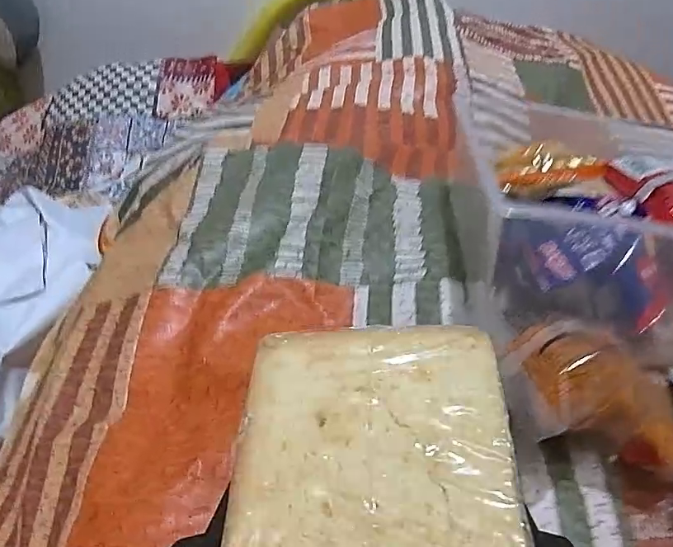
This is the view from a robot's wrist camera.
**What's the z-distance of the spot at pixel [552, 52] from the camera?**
650 mm.

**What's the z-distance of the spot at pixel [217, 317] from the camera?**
246 mm.

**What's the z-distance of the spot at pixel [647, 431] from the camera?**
143 mm.

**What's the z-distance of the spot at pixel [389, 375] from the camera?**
101 mm.

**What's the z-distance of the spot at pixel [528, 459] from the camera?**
169 mm.

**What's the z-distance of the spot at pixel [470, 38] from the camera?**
610 mm.

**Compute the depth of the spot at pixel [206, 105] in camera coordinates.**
880 mm.

